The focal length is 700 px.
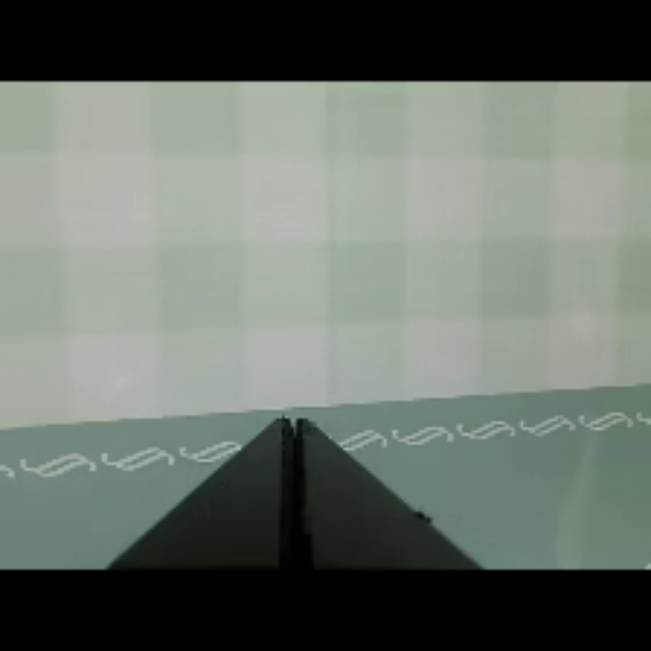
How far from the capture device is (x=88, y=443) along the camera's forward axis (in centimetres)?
31.7

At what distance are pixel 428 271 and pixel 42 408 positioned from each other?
0.630 feet

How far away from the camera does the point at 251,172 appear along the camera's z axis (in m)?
0.320

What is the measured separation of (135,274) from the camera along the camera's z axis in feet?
1.026

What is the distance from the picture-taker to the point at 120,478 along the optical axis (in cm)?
32.2

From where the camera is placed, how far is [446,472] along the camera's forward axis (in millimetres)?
359

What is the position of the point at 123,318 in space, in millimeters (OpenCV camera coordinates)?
(-81, -8, 313)

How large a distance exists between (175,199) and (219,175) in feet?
0.074

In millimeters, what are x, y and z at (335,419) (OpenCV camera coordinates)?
(16, 41, 343)

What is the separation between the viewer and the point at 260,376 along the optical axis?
33.2 centimetres

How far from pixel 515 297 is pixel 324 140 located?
126 mm

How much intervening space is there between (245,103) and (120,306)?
0.108 metres

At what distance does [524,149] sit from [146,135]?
0.603 ft

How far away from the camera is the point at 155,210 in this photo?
0.312 meters

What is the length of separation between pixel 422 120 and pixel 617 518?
240 mm

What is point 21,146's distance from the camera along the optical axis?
0.297 metres

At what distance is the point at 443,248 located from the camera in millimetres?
345

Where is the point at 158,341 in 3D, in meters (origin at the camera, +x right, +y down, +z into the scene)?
(-0.066, 0.002, 0.318)
